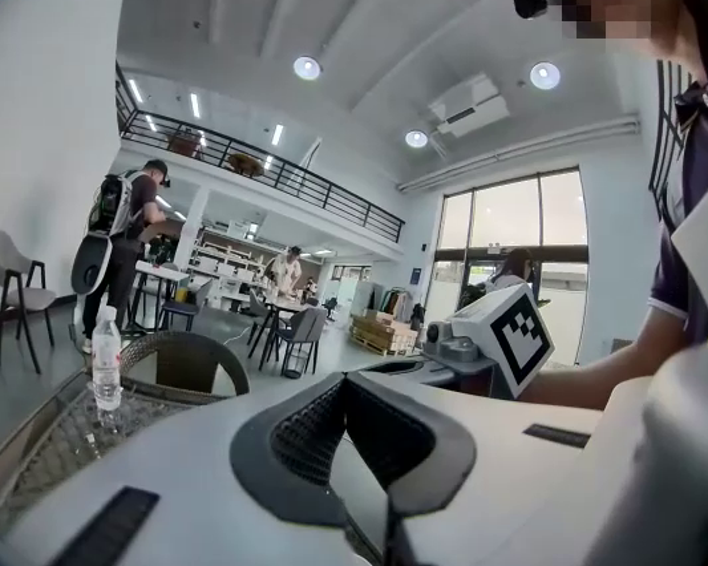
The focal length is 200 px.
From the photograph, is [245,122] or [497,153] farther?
[245,122]

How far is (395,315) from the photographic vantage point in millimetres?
4628

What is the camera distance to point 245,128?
489.1 cm

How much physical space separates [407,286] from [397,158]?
3.718m

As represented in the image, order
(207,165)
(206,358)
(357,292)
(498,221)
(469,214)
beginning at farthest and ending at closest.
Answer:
(357,292) → (469,214) → (498,221) → (207,165) → (206,358)

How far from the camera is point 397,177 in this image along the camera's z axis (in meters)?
5.379

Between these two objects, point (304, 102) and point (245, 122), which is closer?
point (304, 102)

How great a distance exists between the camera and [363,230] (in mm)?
4888

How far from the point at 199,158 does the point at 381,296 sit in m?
5.582

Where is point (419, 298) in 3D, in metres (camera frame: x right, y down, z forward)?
(1.559, 0.370, 4.719)

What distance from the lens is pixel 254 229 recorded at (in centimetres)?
542.7

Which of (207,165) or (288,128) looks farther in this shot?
(288,128)

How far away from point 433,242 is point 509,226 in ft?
5.889

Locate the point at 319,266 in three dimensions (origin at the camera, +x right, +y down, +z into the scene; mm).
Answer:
(-1272, -613, 7295)

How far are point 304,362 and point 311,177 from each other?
4084mm

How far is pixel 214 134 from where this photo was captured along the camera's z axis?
3.051 m

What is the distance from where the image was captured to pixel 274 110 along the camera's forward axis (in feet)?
11.699

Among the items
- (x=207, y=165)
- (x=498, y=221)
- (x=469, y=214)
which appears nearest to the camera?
(x=207, y=165)

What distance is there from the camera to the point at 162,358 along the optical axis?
2.001 ft

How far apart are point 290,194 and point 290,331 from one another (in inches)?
120.93

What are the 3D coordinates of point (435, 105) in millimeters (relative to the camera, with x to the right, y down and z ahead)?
(1631, -3415, 2983)

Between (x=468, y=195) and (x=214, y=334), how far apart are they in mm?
5964

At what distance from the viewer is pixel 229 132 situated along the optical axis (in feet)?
16.605
